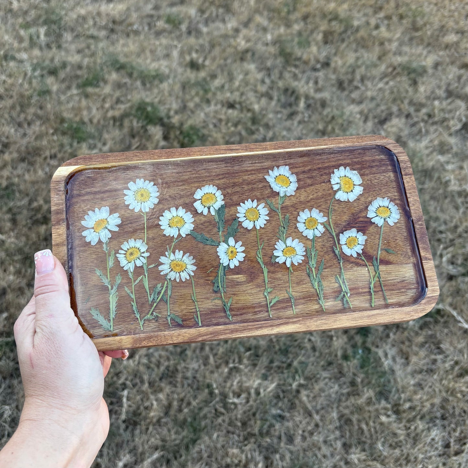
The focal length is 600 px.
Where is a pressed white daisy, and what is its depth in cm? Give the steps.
Location: (100, 225)
Endpoints: (85, 239), (118, 213)
Span in the image = √((118 - 85)² + (239 - 213)²) = 42 px
True span ≈ 3.3 cm
Distance from the camera = focal length · true span / span in the image = 600 · 3.3 / 42 = 47.1 cm
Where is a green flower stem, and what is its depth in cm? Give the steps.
Location: (339, 258)
Endpoints: (333, 196), (351, 308)
Span in the image = √((351 - 333)² + (308 - 196)²) = 113 px
True span ≈ 8.8 cm
Distance from the camera = focal length · true span / span in the image = 600 · 8.8 / 113 = 46.7 cm
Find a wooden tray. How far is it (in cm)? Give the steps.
Location: (247, 275)
Endpoints: (53, 247), (424, 236)
Span in the image = √((424 - 53)² + (247 - 236)²) = 371 px
True span ≈ 29.2 cm
Distance from the camera = focal length · true span / span in the image = 600 · 29.2 / 371 = 47.2 cm
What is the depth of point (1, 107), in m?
0.62
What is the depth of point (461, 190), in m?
0.62
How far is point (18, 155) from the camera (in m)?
0.60
